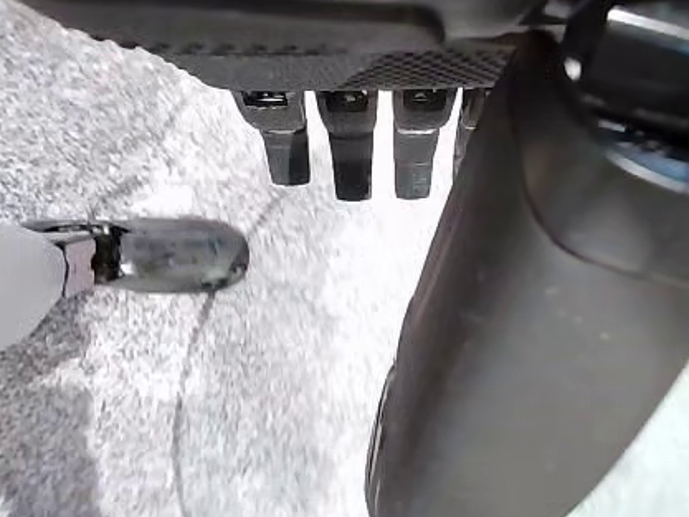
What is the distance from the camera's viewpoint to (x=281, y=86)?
0.324ft

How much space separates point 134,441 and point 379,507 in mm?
423

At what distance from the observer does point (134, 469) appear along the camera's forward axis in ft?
1.470

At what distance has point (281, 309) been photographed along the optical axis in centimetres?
47.1

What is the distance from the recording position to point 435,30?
0.059m

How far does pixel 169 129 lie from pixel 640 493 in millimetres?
632

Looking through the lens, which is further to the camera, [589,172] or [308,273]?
[308,273]

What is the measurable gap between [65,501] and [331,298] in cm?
27.0

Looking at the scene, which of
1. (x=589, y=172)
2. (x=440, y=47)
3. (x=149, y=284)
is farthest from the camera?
(x=149, y=284)

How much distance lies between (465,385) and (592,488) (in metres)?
0.025

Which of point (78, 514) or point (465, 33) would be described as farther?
point (78, 514)

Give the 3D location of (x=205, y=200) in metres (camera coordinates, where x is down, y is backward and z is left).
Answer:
(-0.053, -0.467, 0.127)

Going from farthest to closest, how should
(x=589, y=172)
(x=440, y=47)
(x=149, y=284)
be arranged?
(x=149, y=284), (x=440, y=47), (x=589, y=172)

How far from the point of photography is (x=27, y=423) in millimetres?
439

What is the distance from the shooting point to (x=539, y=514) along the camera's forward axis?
74 mm

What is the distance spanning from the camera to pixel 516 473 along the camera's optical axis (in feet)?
0.226

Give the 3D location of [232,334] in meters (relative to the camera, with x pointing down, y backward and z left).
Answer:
(0.068, -0.465, 0.101)

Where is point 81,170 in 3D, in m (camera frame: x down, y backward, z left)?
(-0.077, -0.454, 0.229)

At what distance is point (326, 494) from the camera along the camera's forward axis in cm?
47.5

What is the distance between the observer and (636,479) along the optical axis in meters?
0.558

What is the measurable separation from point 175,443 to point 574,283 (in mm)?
464

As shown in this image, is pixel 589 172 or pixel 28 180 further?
pixel 28 180

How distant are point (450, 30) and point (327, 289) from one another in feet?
1.394
